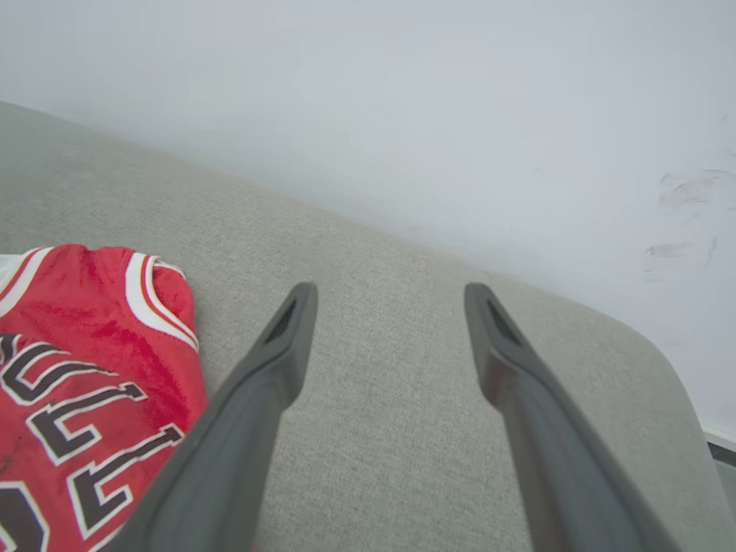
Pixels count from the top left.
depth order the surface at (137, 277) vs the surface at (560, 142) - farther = the surface at (560, 142)
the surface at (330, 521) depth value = 210 millimetres
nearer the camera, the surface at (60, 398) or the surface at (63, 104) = the surface at (60, 398)
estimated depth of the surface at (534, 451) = 64 millimetres
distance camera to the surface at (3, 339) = 186 millimetres
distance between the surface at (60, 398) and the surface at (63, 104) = 873 millimetres
